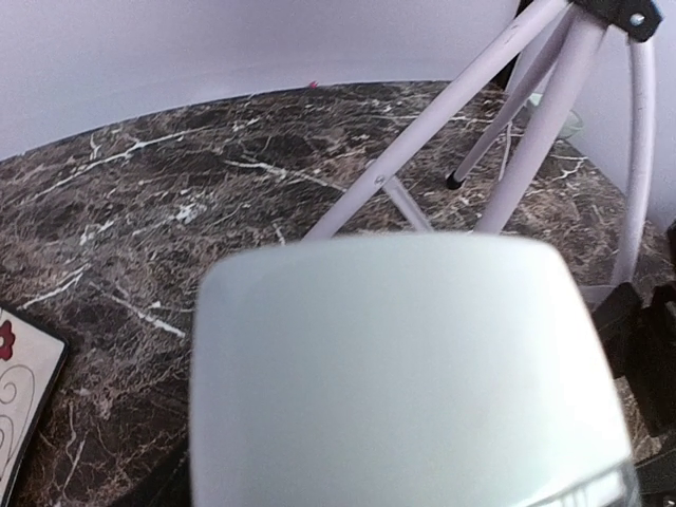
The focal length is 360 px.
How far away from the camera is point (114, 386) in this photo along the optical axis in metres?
0.237

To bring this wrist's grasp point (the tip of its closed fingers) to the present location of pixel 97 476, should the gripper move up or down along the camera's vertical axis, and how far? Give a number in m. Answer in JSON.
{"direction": "down", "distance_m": 0.106}

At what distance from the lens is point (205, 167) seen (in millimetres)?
408

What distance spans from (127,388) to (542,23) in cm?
35.3

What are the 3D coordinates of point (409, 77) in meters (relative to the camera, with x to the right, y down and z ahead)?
(0.164, -0.362, 0.671)

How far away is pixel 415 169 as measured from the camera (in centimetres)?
45.0

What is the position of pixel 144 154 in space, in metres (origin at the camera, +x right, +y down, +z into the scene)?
(-0.239, -0.129, 0.415)

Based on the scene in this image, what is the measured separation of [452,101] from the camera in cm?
16.5

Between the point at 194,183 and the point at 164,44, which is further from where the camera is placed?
the point at 164,44

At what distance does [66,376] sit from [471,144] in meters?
0.588

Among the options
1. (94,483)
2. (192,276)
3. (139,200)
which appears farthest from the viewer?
(139,200)

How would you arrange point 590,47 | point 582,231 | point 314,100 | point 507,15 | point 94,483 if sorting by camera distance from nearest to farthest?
point 590,47 → point 94,483 → point 582,231 → point 314,100 → point 507,15

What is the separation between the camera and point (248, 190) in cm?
38.8

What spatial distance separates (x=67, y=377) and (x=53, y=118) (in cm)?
42.0

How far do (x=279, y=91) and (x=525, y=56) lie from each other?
60.8 cm

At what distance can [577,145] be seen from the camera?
0.602 m

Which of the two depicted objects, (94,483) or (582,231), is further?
(582,231)

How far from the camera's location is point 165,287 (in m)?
0.300

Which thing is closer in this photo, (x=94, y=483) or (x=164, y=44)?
(x=94, y=483)

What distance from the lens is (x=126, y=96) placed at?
1.518 feet

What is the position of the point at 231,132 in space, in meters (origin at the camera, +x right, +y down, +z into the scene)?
(-0.131, -0.165, 0.459)

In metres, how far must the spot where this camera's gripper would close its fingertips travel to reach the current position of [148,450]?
0.197

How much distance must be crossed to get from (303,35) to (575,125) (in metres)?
0.505

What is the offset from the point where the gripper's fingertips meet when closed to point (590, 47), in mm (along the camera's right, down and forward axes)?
(134, -162, 40)

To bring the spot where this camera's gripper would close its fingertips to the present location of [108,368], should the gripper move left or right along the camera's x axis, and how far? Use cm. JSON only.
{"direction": "left", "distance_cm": 18.0}

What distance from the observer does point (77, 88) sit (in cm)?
41.0

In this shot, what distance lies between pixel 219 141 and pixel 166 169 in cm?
8.3
